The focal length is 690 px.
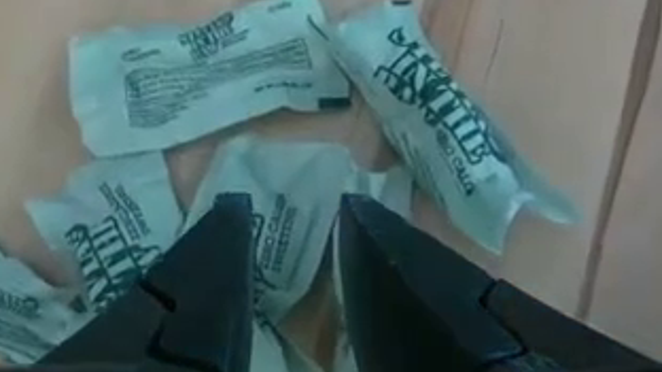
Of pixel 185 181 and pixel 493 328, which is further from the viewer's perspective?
pixel 185 181

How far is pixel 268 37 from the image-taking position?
145mm

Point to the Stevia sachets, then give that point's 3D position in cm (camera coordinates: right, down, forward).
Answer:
[208, 77], at (-2.6, -2.3, 14.2)

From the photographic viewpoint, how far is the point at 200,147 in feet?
0.47

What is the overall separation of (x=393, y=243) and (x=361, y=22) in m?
0.07

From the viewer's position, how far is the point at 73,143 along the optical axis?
14.7 centimetres

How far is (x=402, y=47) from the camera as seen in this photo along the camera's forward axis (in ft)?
0.45

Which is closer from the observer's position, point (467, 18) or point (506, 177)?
point (506, 177)

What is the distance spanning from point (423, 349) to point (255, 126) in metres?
0.08

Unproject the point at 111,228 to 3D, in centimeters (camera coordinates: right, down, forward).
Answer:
(-4.4, 0.8, 13.4)

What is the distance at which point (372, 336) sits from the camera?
0.296ft

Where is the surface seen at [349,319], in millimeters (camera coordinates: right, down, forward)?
(2, 19, 101)

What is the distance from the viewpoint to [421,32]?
0.14 meters

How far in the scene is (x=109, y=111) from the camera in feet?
0.46

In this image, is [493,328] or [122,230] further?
[122,230]

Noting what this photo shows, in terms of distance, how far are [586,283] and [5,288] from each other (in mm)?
113

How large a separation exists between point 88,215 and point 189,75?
3.6 cm

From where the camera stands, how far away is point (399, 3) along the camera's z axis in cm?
14.9
